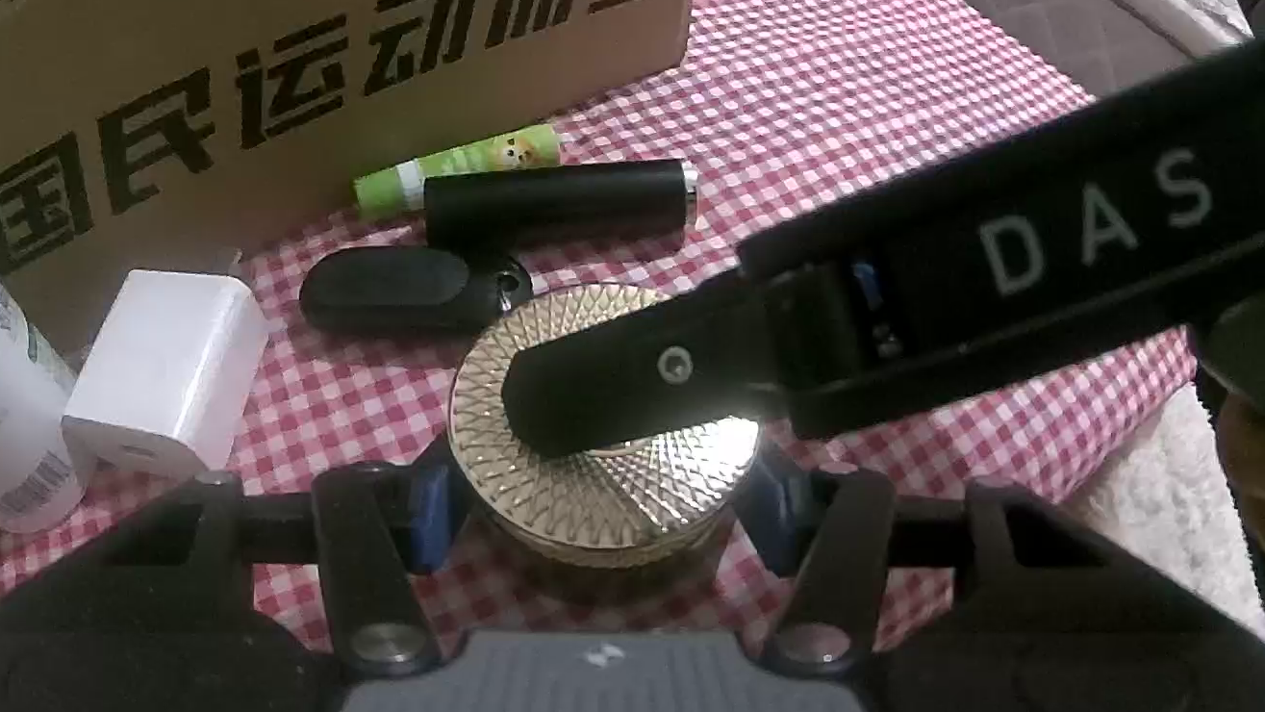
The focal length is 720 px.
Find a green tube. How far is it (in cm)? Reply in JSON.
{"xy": [460, 167], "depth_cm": 22.5}
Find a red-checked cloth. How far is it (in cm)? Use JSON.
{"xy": [884, 89], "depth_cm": 29.0}
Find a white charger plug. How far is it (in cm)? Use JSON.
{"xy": [163, 368], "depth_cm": 15.7}
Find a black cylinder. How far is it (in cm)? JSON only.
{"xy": [556, 196], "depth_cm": 21.0}
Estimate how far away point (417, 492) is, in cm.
10.3
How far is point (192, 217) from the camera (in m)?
0.19
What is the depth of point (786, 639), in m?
0.06
